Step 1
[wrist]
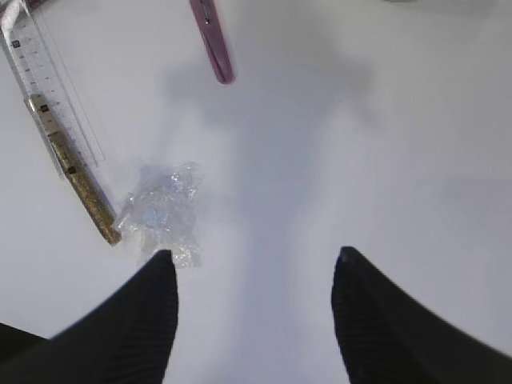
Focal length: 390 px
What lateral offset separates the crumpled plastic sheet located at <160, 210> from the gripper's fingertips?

The lateral offset of the crumpled plastic sheet located at <160, 210> from the gripper fingertips is 2.9 inches left.

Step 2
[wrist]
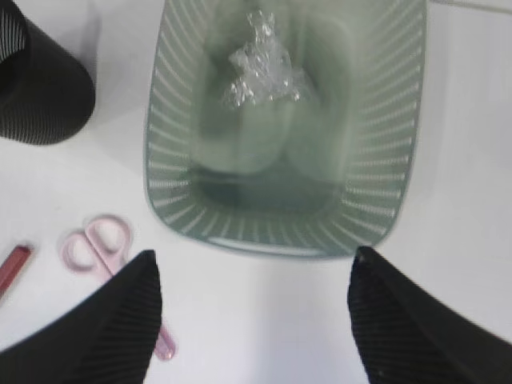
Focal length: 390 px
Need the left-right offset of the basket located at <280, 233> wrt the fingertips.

With respect to the gripper tips, the lateral displacement of the basket located at <280, 233> is 0.8 inches right.

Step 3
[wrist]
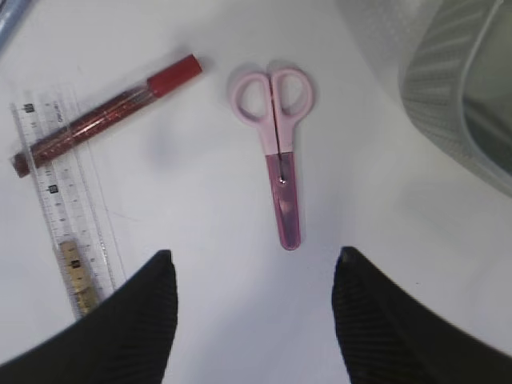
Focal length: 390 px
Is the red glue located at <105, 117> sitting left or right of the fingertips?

Aligning the TCP with the red glue located at <105, 117> requires a shift to the left.

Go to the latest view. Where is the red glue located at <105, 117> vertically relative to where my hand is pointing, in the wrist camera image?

In the gripper frame, the vertical correction needed to align with the red glue located at <105, 117> is 0.3 inches up.

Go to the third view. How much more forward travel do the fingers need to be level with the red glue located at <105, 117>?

Only counting the approach direction, the red glue located at <105, 117> is forward of the fingertip plane by 5.4 inches.

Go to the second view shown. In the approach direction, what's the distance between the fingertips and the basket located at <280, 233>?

Counting only the direction the gripper points, the basket located at <280, 233> is ahead of the jaw tips by 4.8 inches.

